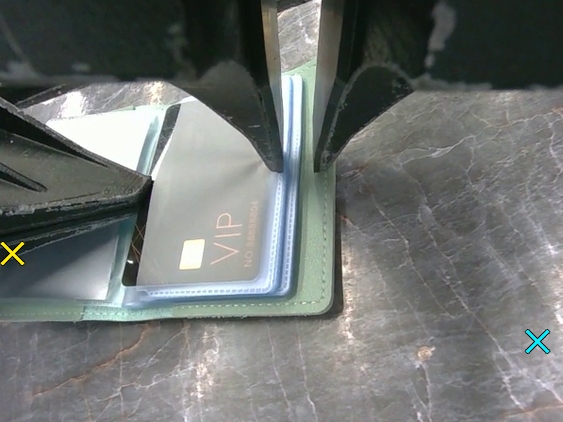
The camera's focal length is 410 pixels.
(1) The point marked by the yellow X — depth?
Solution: 15.1cm
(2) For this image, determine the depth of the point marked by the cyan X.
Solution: 10.2cm
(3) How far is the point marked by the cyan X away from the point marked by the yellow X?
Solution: 17.2cm
